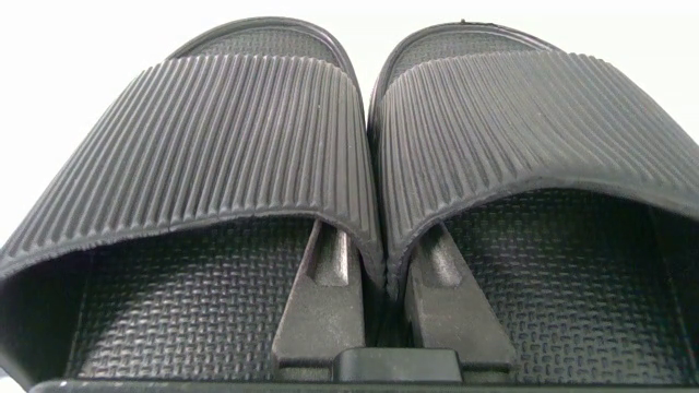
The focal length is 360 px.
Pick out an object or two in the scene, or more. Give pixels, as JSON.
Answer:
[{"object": "black slippers", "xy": [251, 130]}]

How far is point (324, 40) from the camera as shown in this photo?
146mm

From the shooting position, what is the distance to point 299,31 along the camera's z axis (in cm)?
15.2
